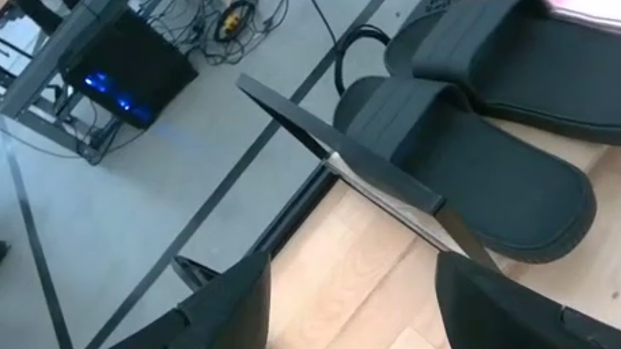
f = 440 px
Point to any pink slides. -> This photo doesn't show any pink slides.
